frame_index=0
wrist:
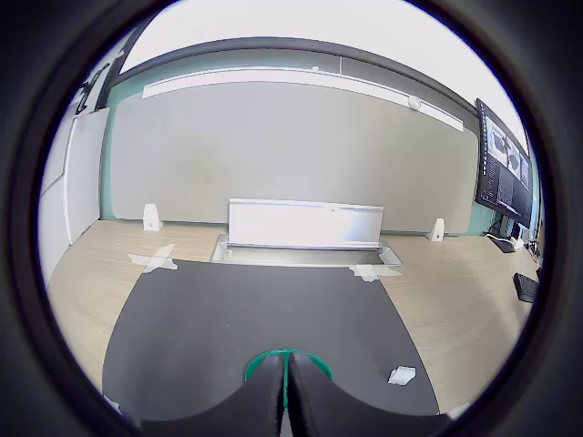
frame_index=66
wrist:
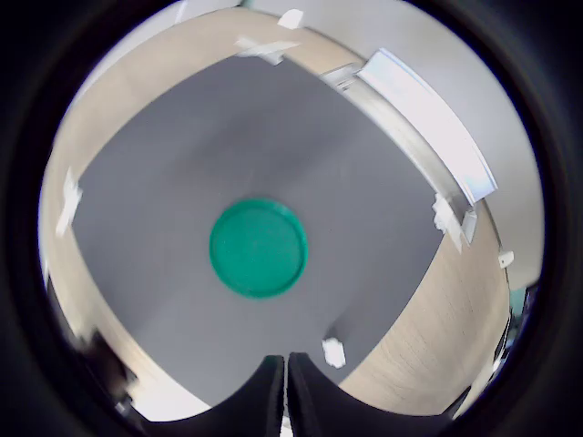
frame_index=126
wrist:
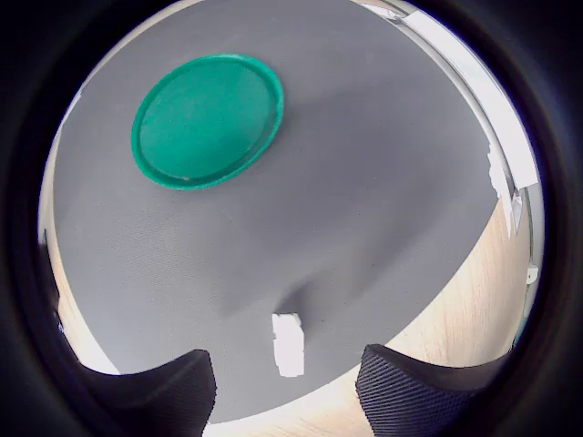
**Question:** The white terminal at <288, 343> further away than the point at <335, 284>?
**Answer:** no

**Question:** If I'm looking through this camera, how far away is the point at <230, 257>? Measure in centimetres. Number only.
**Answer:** 11.2

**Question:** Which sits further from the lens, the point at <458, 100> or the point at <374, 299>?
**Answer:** point at <458, 100>

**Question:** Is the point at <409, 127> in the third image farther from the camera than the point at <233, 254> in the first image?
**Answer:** no

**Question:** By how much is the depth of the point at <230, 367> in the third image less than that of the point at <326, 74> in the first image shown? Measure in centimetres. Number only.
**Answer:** 29.1

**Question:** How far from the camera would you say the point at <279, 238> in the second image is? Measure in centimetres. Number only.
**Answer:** 22.7

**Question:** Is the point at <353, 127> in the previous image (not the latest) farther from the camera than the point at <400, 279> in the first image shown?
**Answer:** no

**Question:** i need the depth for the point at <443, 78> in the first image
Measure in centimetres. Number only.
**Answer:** 38.1

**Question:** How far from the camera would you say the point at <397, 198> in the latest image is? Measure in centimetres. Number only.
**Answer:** 12.5

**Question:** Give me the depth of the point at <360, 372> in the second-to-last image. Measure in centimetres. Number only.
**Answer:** 22.0

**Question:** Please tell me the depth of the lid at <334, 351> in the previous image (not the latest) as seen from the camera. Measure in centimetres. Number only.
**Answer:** 20.1

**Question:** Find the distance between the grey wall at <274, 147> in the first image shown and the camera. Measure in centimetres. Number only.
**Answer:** 45.6

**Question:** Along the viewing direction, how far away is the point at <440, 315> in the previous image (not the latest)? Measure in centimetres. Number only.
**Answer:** 26.3

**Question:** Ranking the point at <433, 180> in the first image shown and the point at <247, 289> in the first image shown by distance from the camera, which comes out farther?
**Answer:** point at <433, 180> in the first image shown

